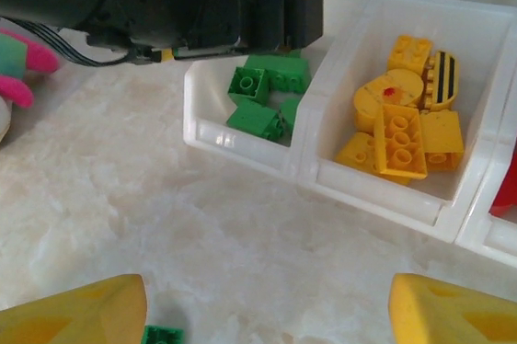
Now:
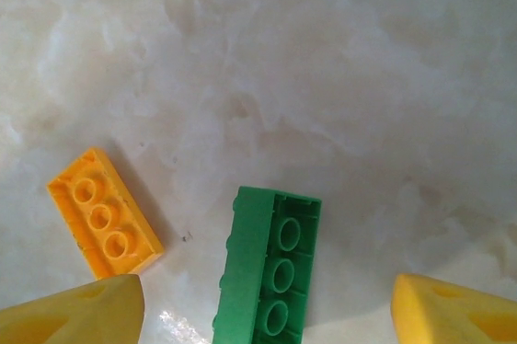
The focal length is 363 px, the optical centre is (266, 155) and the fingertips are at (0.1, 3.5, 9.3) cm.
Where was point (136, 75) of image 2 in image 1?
[88, 264]
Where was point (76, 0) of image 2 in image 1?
[58, 220]
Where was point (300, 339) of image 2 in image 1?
out of view
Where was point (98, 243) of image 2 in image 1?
out of view
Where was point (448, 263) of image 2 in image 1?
out of view
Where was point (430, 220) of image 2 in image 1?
[243, 336]
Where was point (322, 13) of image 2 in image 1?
[191, 221]
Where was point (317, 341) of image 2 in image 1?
out of view
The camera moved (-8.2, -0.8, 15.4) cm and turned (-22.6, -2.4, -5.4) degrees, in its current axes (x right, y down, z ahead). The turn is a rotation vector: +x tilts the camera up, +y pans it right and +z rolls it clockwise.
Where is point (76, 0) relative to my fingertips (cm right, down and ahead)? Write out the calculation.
In image 1: (58, 220)
Lens distortion: small
Without the rotation = (58, 220) rotated by (22.6, 2.4, 5.4) degrees = (76, 56)
Shift in y = 56 - 0 = 56 px
Pixels from centre = 56 - 155 = -99 px
Depth = (focal length * move down - pixels from centre * move ahead) / shift = (363 * (-0.8) - (-99) * 15.4) / 56 = (-290.4 - (-1524.6)) / 56 = 1234.2 / 56 = 22.0 cm
Right of the camera = (x - centre x) * depth / focal length = (76 - 266) * 22.0 / 363 = -11.5 cm
Down from the camera = (y - centre y) * depth / focal length = (0 - 155) * 22.0 / 363 = -9.4 cm
Offset = (right, down, depth) - fingertips = (-11.5, -9.4, 22.0) - (0.1, 3.5, 9.3) = (-11.6, -12.9, 12.7) cm
Between the fingers? no
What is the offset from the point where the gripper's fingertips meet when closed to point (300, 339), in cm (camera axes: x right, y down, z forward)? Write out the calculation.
In image 1: out of view, so can't triangulate
Estimated depth ~ 14.4 cm
Right of the camera = (x - centre x) * depth / focal length = (300 - 266) * 14.4 / 363 = 1.3 cm
Down from the camera = (y - centre y) * depth / focal length = (339 - 155) * 14.4 / 363 = 7.3 cm
Offset = (right, down, depth) - fingertips = (1.3, 7.3, 14.4) - (0.1, 3.5, 9.3) = (1.2, 3.8, 5.1) cm
Between the fingers? no
